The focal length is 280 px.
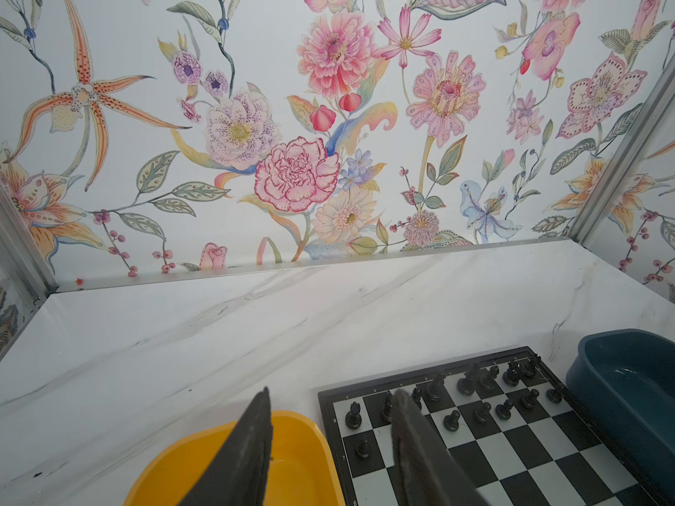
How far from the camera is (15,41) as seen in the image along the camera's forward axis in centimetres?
32.9

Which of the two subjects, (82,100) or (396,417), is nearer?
(396,417)

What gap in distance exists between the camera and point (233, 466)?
0.210 feet

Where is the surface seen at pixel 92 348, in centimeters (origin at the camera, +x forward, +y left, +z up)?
(38.5, 33.6, -12.1)

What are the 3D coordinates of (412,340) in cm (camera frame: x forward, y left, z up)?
(44.4, -11.5, -12.5)

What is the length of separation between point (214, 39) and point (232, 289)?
355 mm

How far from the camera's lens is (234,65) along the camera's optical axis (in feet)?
1.33

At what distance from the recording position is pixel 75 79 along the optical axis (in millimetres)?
363

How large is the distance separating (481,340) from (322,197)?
35.9 centimetres

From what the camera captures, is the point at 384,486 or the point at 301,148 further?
the point at 301,148

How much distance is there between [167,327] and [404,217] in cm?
48.7

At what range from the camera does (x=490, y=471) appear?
29.5 cm

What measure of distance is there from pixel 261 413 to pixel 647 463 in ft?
1.43

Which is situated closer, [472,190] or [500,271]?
[500,271]

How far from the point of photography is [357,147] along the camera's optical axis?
20.54 inches

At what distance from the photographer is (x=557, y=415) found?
1.142 feet

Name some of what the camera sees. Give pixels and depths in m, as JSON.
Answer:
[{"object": "yellow tray", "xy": [194, 460], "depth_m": 0.259}]

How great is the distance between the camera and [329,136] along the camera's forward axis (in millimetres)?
498
